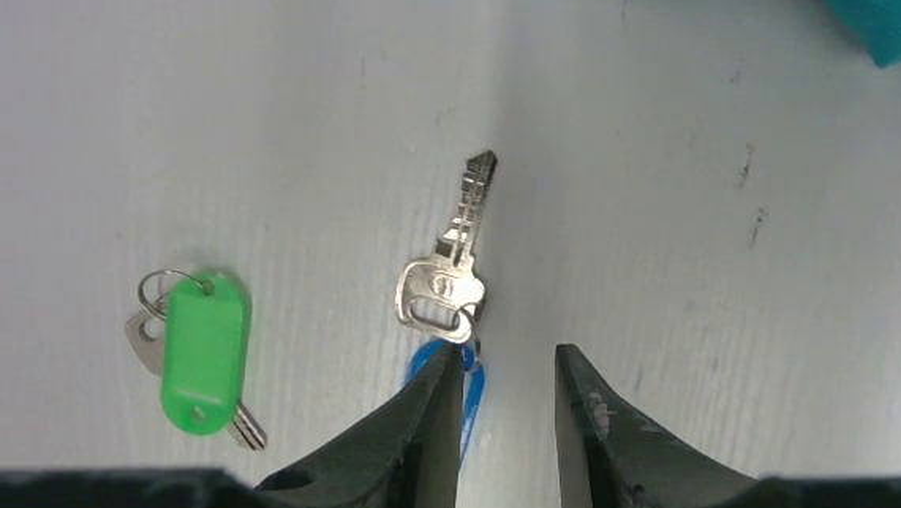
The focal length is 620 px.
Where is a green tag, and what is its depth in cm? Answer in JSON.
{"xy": [209, 309], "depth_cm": 17.3}
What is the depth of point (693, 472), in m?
0.07
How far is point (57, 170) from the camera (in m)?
0.17
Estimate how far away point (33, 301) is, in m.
0.18
